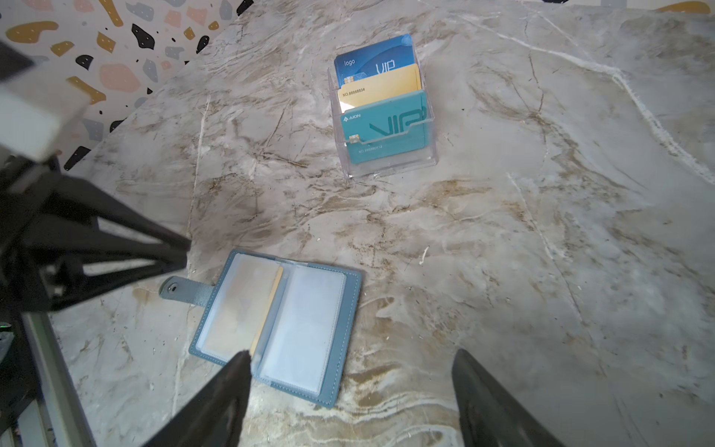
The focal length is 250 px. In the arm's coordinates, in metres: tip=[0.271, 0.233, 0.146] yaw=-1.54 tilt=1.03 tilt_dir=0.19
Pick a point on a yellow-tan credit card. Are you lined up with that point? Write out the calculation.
Yellow-tan credit card: at (398, 81)
Spot straight below the gripper: (389, 372)
Error right in the picture: about 0.039 m
Error up in the picture: about 0.251 m
Picture right, in the arm's axes = (cos(yaw), sin(yaw)) = (cos(-1.54), sin(-1.54)) = (0.031, -1.000)
Picture up, in the arm's axes = (-sin(yaw), cos(yaw)) = (1.000, 0.031)
Move = error right * picture right + error up * picture up = 0.039 * (0.031, -1.000) + 0.251 * (1.000, 0.031) = (0.252, -0.031) m
Goal = tip + move = (0.271, 0.233) + (0.252, -0.031) = (0.523, 0.202) m
Length of the move = sqrt(0.252^2 + (-0.031)^2) = 0.254 m
Lined up (within 0.02 m)? 0.254 >= 0.02, so no
